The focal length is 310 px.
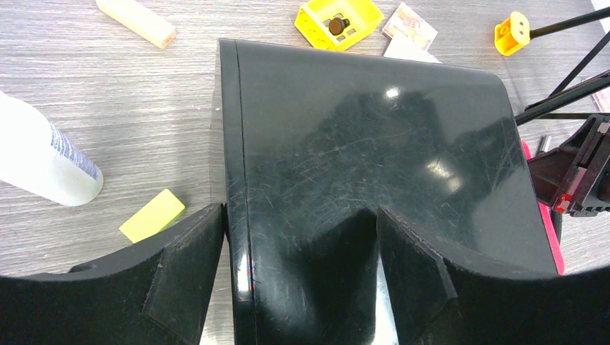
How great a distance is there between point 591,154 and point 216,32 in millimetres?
411

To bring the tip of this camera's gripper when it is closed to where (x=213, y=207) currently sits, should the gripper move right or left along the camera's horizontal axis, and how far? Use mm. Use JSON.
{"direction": "left", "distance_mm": 38}

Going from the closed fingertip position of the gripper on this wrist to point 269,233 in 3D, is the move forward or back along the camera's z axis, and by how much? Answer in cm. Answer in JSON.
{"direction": "back", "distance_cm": 2.2}

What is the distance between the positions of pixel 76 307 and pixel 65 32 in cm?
36.2

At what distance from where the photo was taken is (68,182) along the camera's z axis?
22.5 centimetres

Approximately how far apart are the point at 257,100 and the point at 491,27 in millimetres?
554

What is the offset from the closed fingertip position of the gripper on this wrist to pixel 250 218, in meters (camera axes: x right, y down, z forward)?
(-0.020, 0.000, -0.023)

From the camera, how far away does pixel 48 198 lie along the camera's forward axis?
9.63 inches

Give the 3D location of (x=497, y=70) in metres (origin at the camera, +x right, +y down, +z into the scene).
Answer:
(0.312, -0.170, 0.499)

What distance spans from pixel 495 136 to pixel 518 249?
0.219 ft

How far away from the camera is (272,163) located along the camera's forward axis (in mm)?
136

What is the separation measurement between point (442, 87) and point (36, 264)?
334 millimetres

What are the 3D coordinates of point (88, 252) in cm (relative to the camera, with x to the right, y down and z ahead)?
(-18.6, 6.7, 26.6)

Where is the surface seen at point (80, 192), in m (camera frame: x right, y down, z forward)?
(-0.182, 0.014, 0.250)

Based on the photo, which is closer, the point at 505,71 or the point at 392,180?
the point at 392,180

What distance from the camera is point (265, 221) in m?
0.13

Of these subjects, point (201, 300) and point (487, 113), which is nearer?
point (201, 300)

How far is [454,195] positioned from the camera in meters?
0.16

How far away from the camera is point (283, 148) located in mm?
140

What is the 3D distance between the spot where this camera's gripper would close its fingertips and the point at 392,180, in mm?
48

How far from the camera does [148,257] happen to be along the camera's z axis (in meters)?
0.08

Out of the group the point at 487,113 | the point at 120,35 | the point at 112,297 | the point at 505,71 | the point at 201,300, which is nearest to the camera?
the point at 112,297

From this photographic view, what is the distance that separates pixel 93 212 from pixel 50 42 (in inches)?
6.91

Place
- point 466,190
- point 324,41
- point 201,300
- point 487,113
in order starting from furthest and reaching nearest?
point 324,41, point 487,113, point 466,190, point 201,300

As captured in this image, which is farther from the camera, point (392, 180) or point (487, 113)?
point (487, 113)

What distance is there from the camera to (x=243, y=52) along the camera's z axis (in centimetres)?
14.7

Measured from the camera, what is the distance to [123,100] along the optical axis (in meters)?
0.31
